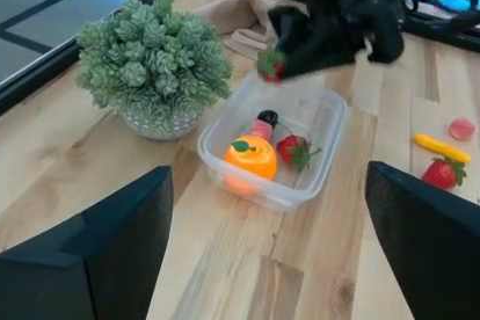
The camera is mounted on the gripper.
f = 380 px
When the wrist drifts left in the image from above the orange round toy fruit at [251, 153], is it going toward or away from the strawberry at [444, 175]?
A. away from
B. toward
A. away from
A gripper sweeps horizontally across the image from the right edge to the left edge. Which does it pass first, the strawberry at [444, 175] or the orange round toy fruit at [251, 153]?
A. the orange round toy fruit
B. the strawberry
B. the strawberry
